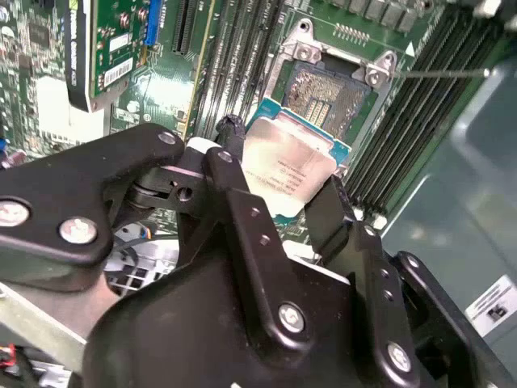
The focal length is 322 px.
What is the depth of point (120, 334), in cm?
5.2
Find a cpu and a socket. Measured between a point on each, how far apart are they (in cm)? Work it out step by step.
Cpu: at (295, 166), depth ≈ 14.6 cm
Socket: at (327, 93), depth ≈ 21.2 cm
Difference in the image plane ≈ 6.1 cm
Depth difference = 21.2 - 14.6 = 6.6 cm
Straight-line distance = sqrt(difference in the image plane^2 + depth difference^2) = sqrt(6.1^2 + 6.6^2) = 9.0 cm
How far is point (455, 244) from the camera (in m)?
0.196
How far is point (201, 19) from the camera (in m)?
0.194
